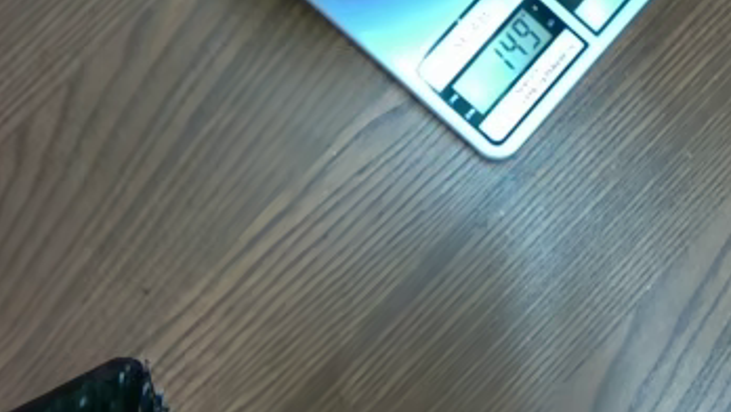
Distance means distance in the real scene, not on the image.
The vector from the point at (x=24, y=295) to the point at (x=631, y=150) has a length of 0.305 m.
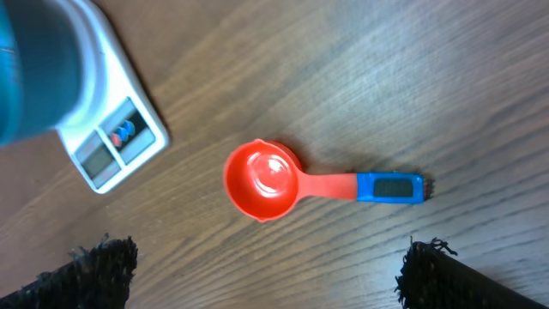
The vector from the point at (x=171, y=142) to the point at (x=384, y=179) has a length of 0.219 m.
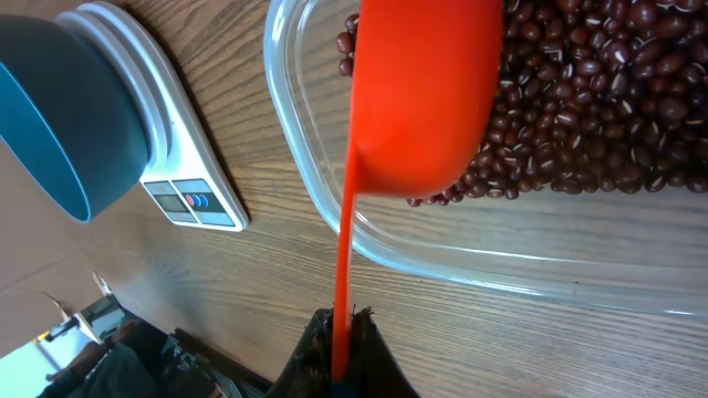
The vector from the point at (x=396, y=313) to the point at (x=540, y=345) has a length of 0.104 m.
